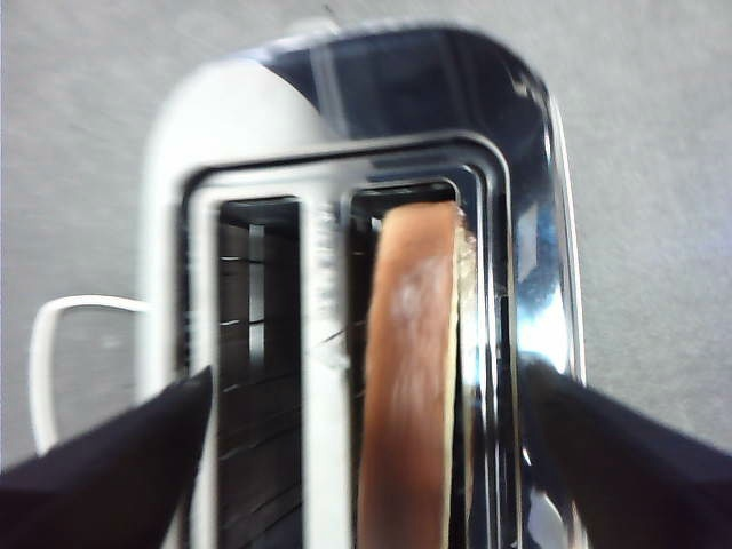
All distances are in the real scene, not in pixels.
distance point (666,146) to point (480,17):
5.6 inches
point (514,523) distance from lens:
6.0 inches
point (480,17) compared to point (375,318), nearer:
point (375,318)
